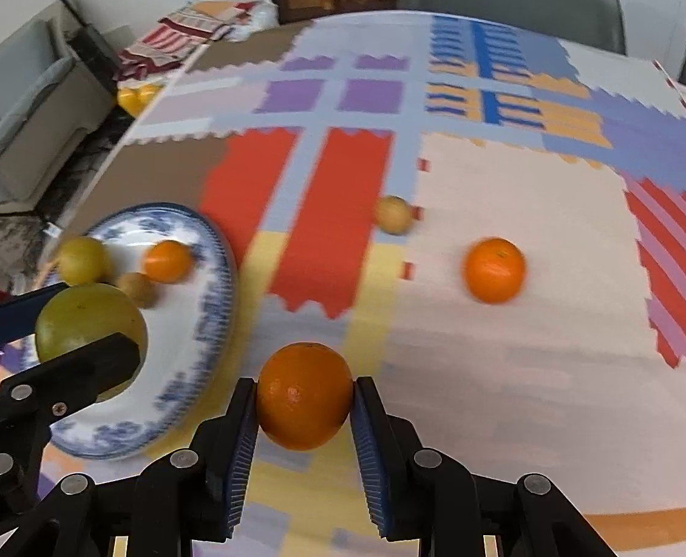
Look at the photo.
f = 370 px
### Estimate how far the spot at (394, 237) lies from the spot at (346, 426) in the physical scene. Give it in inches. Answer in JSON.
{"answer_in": 5}

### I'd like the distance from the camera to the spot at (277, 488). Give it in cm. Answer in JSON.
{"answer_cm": 18}

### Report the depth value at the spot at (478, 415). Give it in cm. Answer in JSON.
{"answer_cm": 19}

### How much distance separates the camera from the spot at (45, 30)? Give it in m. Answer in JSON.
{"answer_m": 1.13}

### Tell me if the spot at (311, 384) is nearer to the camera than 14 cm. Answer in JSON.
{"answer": true}

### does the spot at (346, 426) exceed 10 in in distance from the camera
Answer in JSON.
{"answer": false}

